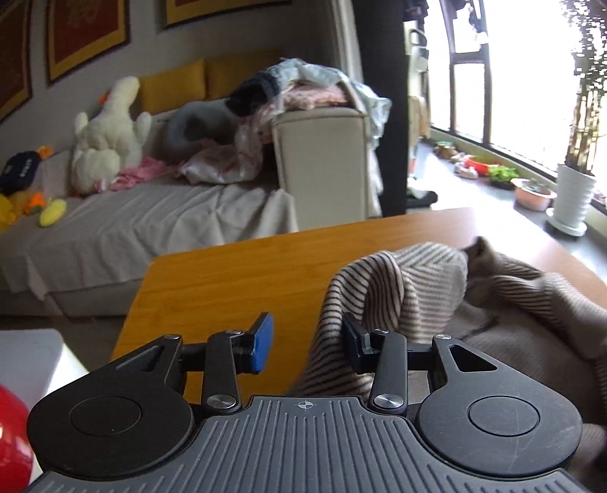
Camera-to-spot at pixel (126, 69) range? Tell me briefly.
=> I'd estimate 111.0 cm.
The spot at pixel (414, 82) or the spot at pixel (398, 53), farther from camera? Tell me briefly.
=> Probably the spot at pixel (414, 82).
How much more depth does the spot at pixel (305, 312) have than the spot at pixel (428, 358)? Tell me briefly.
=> It's 16.7 cm deeper.
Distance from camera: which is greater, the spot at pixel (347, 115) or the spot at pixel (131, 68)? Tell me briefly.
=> The spot at pixel (131, 68) lies farther out.
